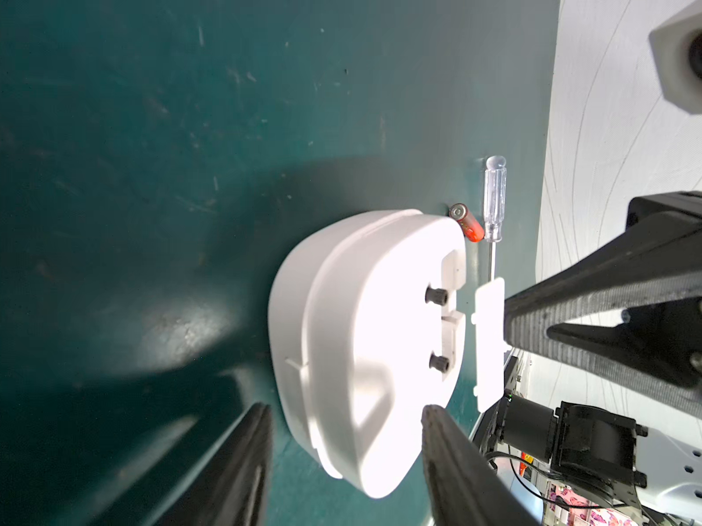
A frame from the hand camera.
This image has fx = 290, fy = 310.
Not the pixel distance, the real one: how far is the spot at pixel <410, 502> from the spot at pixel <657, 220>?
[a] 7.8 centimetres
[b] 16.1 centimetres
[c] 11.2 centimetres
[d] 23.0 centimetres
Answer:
d
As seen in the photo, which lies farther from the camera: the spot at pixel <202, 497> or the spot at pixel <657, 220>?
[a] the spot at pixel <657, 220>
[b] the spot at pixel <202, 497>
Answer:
a
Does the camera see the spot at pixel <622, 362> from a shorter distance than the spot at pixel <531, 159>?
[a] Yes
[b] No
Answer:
a
